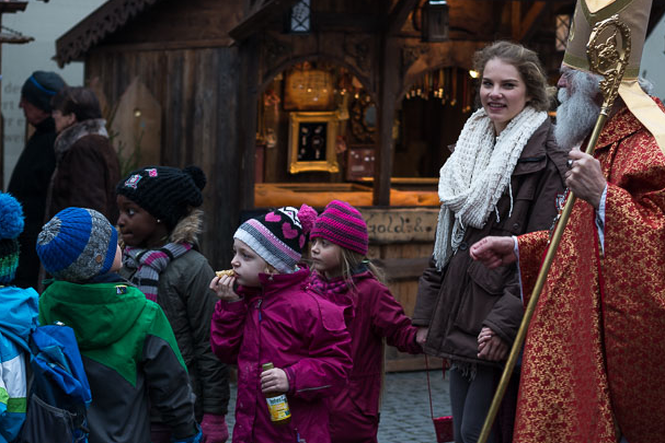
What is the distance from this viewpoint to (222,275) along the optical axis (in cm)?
440

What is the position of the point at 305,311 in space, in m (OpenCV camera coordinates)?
(-0.09, 0.29, 4.23)

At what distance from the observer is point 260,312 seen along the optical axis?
14.1ft

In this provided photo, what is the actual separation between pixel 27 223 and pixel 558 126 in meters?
4.22

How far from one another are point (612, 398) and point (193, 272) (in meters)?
1.60

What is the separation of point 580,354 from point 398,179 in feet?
20.8

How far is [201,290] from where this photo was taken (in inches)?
184

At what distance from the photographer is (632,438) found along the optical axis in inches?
150

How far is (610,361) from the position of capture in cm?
383

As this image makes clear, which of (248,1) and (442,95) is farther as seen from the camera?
(442,95)

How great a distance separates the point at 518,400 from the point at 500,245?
0.61 m

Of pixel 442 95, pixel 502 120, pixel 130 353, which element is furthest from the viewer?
pixel 442 95

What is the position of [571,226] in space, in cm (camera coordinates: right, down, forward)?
(72, 2, 395)

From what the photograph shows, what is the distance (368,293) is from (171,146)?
177 inches

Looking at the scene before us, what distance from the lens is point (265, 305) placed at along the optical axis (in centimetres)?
430

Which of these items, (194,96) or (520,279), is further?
(194,96)

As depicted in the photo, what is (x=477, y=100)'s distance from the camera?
995cm

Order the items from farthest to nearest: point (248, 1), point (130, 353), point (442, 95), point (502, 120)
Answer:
1. point (442, 95)
2. point (248, 1)
3. point (502, 120)
4. point (130, 353)

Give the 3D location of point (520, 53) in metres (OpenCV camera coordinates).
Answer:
(0.68, -0.61, 4.76)

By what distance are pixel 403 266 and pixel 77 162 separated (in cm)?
261

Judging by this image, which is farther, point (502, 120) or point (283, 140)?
point (283, 140)

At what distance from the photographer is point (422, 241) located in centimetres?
915

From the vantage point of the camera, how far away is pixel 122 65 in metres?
9.81
